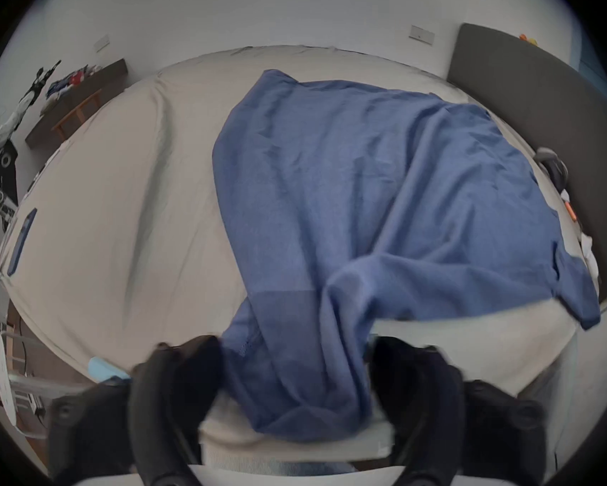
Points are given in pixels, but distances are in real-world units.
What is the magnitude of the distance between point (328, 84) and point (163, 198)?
36.6 cm

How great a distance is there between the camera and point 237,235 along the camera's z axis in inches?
5.37

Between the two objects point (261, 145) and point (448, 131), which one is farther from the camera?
point (448, 131)

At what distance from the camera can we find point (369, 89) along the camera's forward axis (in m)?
0.33

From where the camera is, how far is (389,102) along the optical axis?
306 millimetres

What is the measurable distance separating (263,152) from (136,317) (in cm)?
18.1

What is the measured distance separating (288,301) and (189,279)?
6.9 centimetres

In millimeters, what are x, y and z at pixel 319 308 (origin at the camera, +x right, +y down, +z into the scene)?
(10, 39, 117)

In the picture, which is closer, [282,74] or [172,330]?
[172,330]

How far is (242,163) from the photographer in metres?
0.17

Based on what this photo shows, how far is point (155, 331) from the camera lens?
0.10m

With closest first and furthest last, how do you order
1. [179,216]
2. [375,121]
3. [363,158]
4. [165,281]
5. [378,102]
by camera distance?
[165,281]
[179,216]
[363,158]
[375,121]
[378,102]

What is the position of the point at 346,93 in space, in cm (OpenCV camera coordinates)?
(8.1, -27.8, 30.6)

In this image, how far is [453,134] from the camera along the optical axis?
269 mm

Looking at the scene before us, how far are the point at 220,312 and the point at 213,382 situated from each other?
43mm

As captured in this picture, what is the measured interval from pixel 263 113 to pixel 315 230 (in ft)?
0.65

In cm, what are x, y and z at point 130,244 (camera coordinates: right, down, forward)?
(-14.1, 0.1, 12.6)

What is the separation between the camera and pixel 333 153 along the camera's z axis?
0.627 ft

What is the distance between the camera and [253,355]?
0.11 metres

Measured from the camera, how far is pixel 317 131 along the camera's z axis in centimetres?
21.7

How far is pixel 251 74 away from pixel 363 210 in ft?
1.66

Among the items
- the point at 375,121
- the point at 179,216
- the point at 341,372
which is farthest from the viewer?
the point at 375,121
